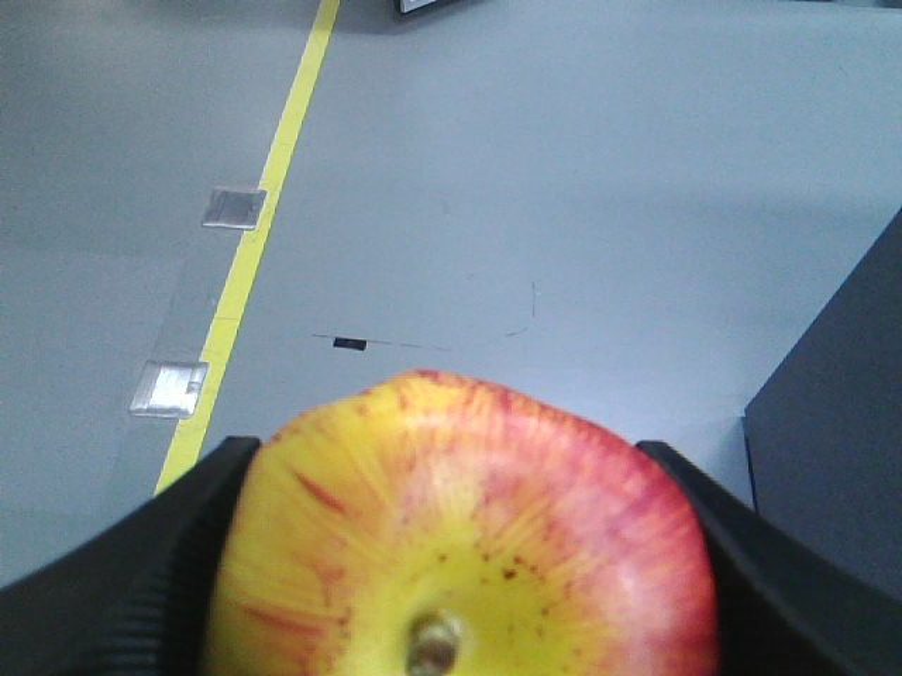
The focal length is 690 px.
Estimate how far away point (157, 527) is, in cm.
9.7
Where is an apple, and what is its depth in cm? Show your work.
Pixel: (437, 524)
Edge pixels: (233, 523), (696, 523)
Size in the image = 696 − 233 = 463 px
Physical size ≈ 6.7 cm
Distance from the camera = focal length × physical size ÷ size in the image = 690 × 6.7 ÷ 463 = 10.0 cm
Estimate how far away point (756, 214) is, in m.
1.50
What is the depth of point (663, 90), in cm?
172.7
